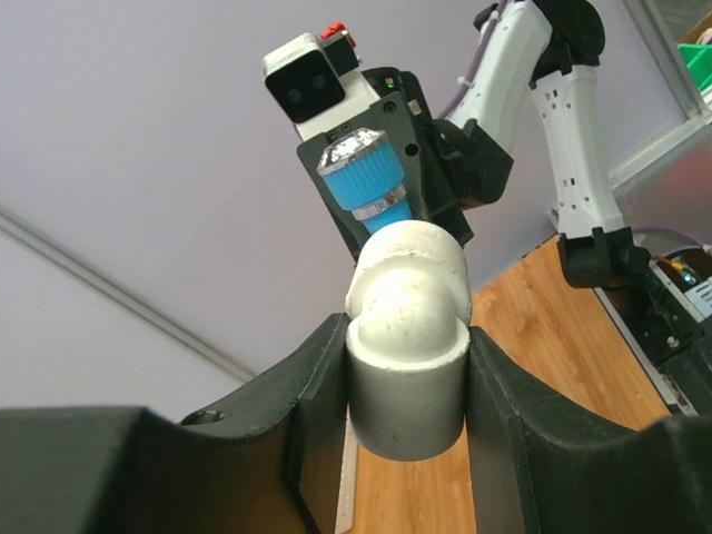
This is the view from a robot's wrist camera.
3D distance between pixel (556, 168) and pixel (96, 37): 69.1 cm
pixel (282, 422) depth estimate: 7.3 cm
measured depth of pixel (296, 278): 97.7 cm
